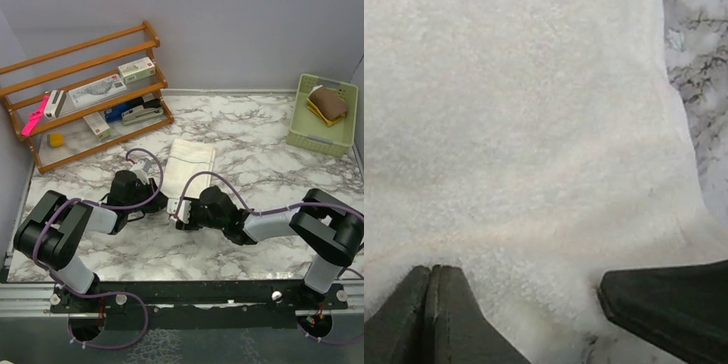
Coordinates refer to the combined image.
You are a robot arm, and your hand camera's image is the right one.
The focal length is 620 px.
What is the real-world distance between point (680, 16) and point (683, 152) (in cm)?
6.7

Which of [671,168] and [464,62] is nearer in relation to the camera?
[464,62]

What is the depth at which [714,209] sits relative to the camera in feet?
0.871

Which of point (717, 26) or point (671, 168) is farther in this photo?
point (717, 26)

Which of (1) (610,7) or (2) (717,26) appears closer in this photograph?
(1) (610,7)

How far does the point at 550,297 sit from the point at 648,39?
0.094 meters

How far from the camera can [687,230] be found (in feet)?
0.698

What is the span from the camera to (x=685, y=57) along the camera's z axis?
9.95 inches

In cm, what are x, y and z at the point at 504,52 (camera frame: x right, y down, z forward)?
(-1.2, -3.4, 16.4)

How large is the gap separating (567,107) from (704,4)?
0.375 ft

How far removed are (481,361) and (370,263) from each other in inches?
2.30

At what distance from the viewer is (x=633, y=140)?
0.651 feet

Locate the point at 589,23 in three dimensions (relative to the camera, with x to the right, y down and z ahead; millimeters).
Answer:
(12, -47, 187)

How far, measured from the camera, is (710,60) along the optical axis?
0.876ft

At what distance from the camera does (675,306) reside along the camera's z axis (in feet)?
0.503

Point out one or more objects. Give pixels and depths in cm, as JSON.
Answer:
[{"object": "cream towel", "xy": [436, 67], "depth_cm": 14.8}]

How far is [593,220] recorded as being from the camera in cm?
18.3

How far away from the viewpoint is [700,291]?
16.1cm
